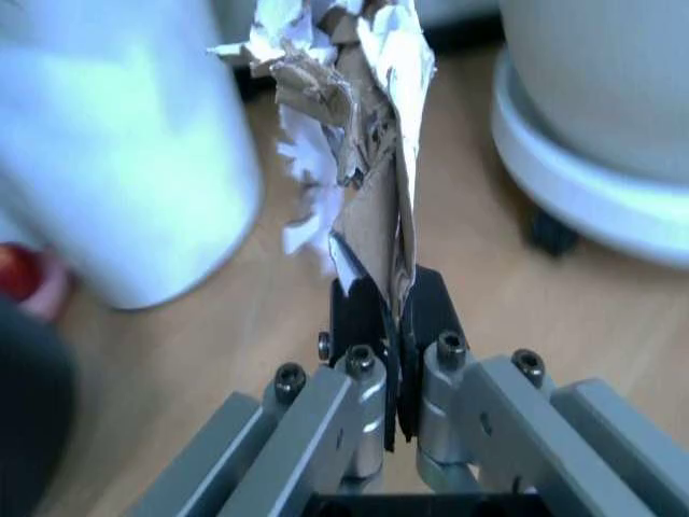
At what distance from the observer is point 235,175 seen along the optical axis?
0.553 meters

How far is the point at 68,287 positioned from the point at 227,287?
327mm

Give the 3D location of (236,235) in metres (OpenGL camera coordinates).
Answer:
(-0.175, 0.030, -0.588)

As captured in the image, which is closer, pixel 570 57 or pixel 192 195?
pixel 570 57

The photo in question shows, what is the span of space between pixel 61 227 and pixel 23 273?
0.188m

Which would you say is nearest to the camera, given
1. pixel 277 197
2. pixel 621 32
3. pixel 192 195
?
pixel 621 32

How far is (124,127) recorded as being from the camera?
0.434m

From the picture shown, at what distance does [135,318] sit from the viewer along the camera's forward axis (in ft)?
1.978

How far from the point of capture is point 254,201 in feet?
1.990

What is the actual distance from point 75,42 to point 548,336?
598mm

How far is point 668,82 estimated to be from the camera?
0.949ft

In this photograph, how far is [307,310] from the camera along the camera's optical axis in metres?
0.533

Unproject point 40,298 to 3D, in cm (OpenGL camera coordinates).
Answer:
(-53.9, -5.3, -62.2)

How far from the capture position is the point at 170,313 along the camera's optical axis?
1.939 feet

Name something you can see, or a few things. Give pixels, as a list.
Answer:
- crumpled paper scrap (360,129)

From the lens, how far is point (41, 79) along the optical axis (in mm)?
389

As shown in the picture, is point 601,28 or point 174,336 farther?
point 174,336

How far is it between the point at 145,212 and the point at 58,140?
0.379 feet
